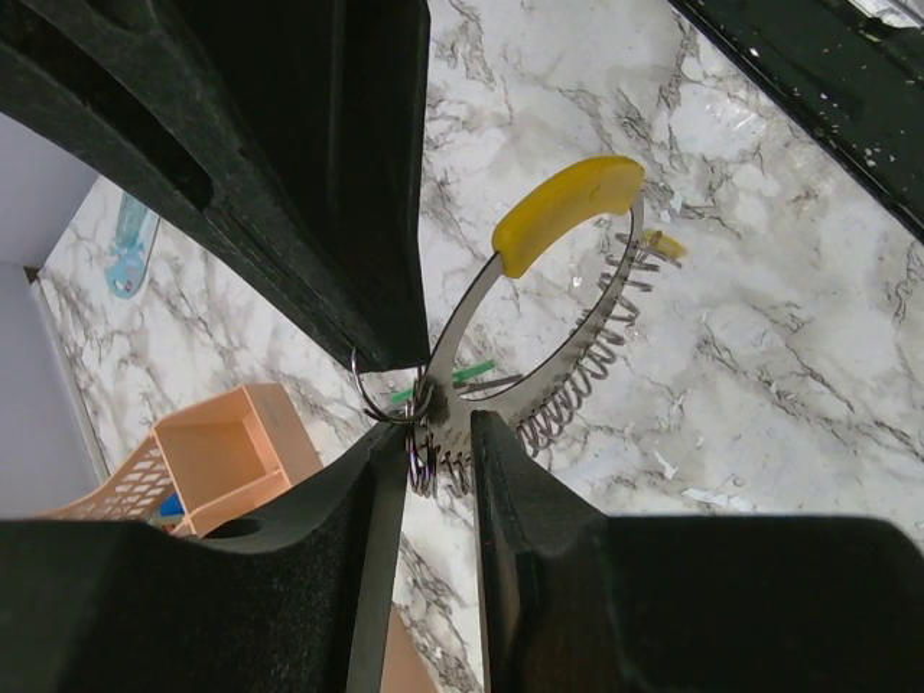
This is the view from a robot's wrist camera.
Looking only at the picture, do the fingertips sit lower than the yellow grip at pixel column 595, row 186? Yes.
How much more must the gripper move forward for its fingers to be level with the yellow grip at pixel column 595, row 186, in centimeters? 4.8 cm.
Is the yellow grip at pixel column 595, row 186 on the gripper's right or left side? Right.
